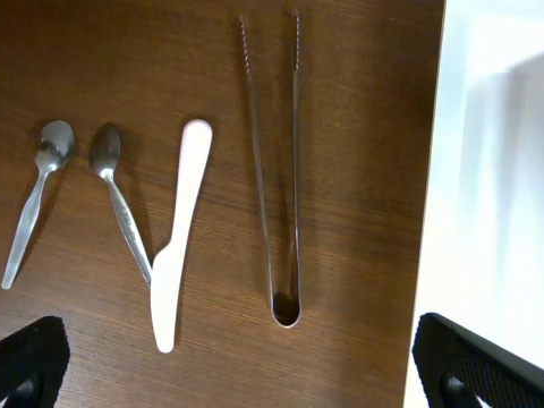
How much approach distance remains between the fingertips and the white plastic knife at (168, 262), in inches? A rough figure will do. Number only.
6
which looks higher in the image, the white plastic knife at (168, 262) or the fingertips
the white plastic knife at (168, 262)
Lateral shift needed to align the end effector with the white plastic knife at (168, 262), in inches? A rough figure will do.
2 to the left
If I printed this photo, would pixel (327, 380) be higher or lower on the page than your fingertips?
lower
